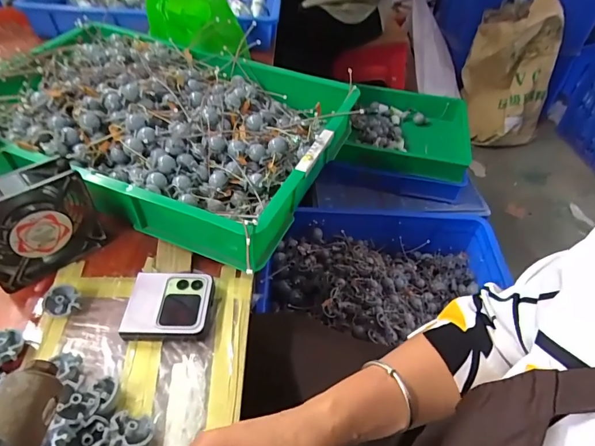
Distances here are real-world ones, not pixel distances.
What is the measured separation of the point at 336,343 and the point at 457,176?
0.901 metres

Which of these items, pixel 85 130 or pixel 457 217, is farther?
pixel 457 217

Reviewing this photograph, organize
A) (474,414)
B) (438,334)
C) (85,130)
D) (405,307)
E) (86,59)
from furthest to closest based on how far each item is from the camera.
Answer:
(405,307)
(86,59)
(85,130)
(438,334)
(474,414)

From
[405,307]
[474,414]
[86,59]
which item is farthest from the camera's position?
[405,307]

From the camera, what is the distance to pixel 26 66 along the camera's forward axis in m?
0.746

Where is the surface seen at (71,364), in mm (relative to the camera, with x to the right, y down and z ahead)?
(-219, 137, 392)

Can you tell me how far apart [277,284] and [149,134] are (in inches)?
22.80

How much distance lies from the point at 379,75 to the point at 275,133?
1571 mm

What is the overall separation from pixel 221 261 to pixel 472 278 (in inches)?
34.13

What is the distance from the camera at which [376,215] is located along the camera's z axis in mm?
1122

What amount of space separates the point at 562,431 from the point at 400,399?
0.128 metres

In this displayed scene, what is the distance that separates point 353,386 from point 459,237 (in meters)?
0.972

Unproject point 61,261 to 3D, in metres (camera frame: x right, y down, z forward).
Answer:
(-0.293, 0.048, 0.503)

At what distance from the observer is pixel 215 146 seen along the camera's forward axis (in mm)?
587

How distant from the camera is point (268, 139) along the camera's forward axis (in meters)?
0.609

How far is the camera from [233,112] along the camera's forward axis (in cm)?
63.4

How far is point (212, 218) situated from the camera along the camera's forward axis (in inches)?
17.45

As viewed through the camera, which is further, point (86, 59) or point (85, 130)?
point (86, 59)

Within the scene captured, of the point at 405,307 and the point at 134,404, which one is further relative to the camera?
the point at 405,307

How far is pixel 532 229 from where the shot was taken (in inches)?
68.50

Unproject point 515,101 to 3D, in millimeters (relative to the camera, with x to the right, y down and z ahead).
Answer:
(1238, -690, 2291)

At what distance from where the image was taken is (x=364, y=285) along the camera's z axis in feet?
3.028

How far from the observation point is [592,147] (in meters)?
2.396
